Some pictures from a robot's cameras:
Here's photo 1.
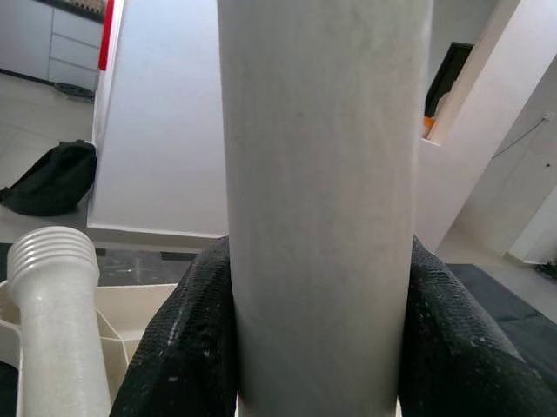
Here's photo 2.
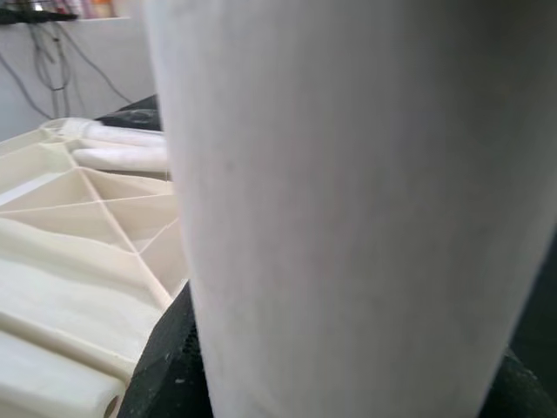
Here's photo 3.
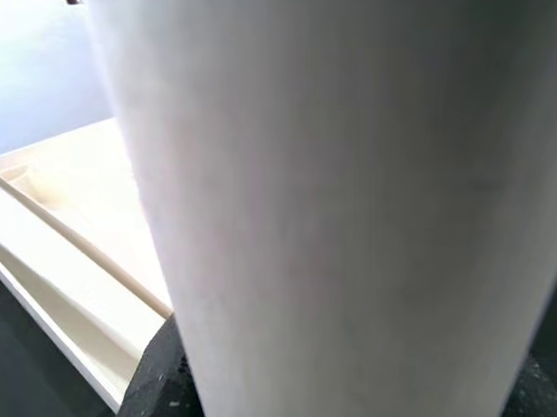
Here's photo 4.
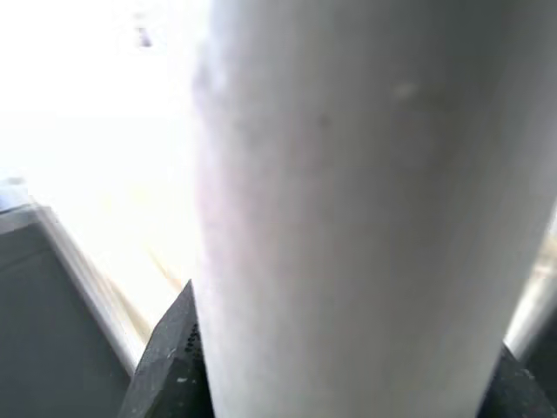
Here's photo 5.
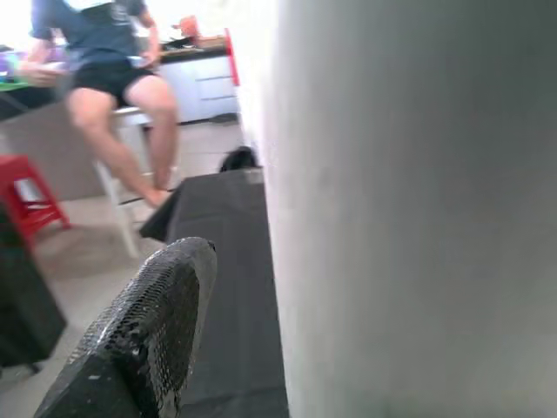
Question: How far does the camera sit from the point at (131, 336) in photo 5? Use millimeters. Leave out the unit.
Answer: 61

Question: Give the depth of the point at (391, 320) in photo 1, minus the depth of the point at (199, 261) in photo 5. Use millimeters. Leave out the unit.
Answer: -21

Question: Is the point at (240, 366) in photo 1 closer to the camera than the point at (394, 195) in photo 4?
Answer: nope

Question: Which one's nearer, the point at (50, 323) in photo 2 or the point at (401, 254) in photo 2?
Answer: point at (401, 254) in photo 2

